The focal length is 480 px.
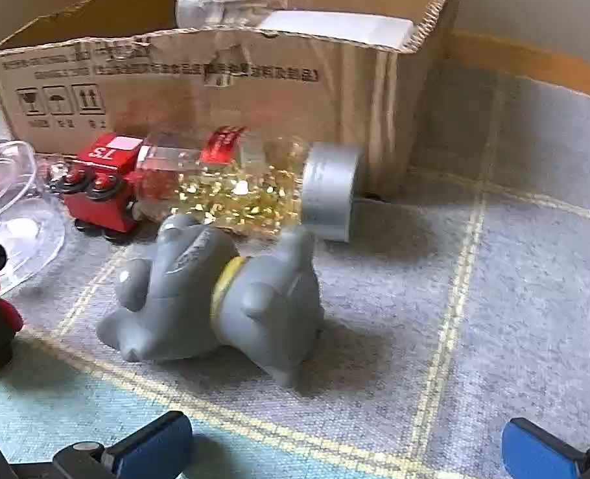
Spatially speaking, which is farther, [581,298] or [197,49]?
[197,49]

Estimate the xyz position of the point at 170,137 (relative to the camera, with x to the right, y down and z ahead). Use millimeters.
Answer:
(-55, -46, 205)

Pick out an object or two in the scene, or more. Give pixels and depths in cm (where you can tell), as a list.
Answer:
- clear tube (210,2)
- cardboard box (236,83): 20.4 cm
- glitter bottle (242,186): 19.7 cm

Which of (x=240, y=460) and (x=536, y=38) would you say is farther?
(x=536, y=38)

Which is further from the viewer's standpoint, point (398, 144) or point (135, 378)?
point (398, 144)

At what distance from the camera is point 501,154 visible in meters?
0.255

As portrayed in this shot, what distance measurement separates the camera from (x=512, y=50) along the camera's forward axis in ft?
1.242

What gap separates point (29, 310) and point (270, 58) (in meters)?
0.150

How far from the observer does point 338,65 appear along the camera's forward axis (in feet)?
0.603

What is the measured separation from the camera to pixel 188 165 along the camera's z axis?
194 millimetres

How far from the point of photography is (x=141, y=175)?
0.648ft

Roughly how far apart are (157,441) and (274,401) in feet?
0.175

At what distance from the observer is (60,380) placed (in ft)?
0.548

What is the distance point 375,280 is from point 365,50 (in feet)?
0.300

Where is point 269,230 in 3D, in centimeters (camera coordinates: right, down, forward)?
(-1.1, -0.4, 20.3)

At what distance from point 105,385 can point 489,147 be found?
0.760 ft

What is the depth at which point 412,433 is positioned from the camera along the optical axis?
0.470 ft

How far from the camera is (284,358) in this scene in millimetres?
148
